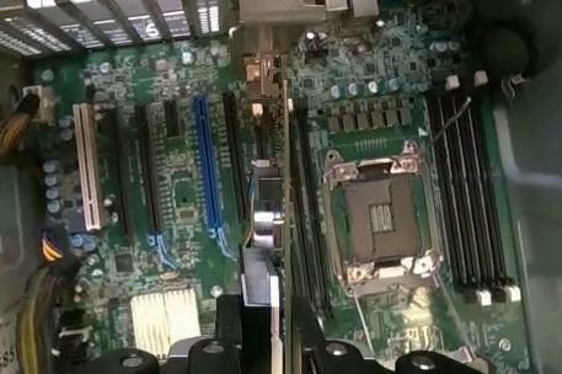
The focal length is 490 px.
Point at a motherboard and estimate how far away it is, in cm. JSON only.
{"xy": [156, 135], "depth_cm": 34.2}
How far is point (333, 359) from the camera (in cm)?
9.2
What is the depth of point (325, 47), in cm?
34.6
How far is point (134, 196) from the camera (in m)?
0.34
